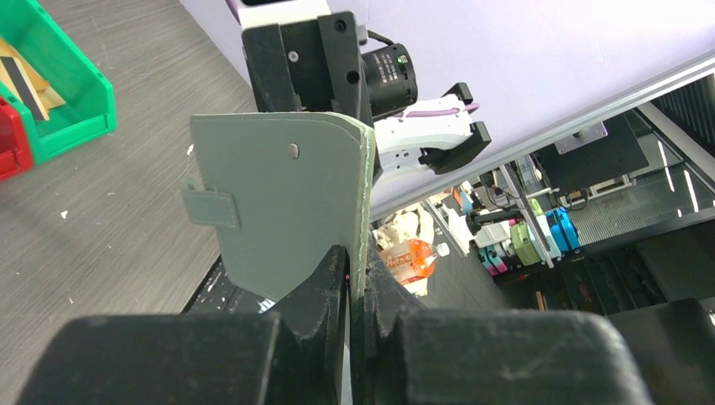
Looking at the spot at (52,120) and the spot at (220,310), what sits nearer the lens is the spot at (52,120).
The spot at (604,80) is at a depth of 75 centimetres.
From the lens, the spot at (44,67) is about 47 centimetres away.
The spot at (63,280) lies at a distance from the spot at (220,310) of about 21 centimetres.
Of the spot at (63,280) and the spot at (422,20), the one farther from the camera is the spot at (422,20).
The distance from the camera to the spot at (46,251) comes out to 41 centimetres.
